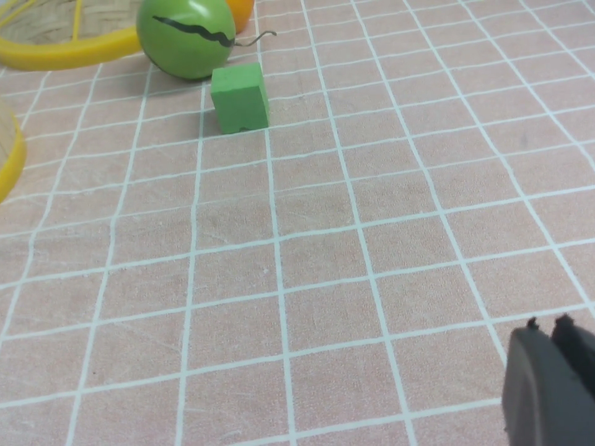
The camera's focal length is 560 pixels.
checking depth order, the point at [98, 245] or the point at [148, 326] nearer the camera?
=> the point at [148, 326]
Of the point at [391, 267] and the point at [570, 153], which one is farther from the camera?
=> the point at [570, 153]
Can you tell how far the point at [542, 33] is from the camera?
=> approximately 0.459 m
